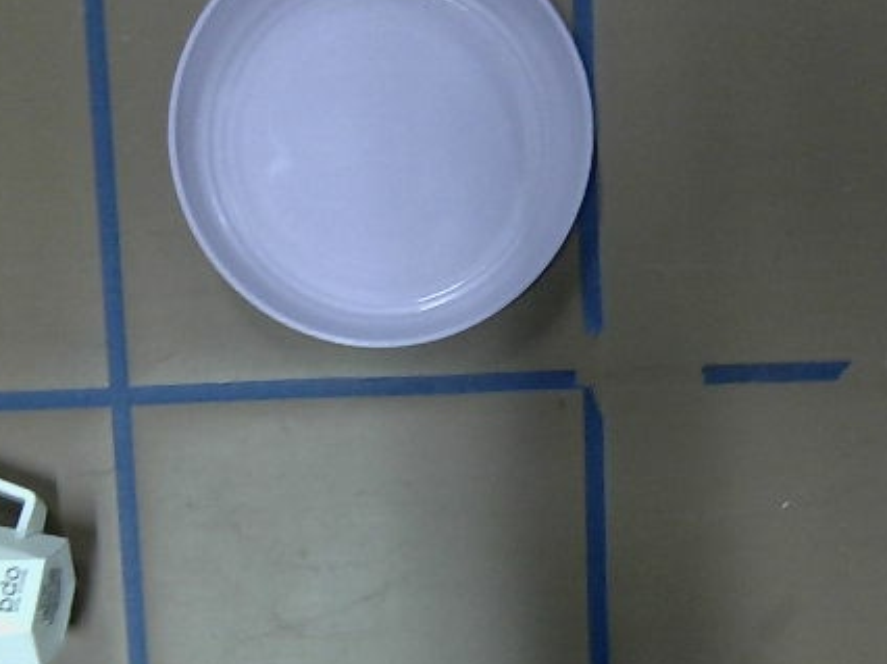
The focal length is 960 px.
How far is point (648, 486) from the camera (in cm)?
49.5
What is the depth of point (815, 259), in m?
0.484
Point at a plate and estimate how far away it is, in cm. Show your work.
Pixel: (382, 119)
Edges: (169, 137), (592, 137)
Size in the image = 592 − 169 = 423 px
Physical size ≈ 20.0 cm
Distance = focal length × physical size / size in the image = 960 × 20.0 / 423 = 45.4 cm
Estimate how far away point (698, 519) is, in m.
0.496
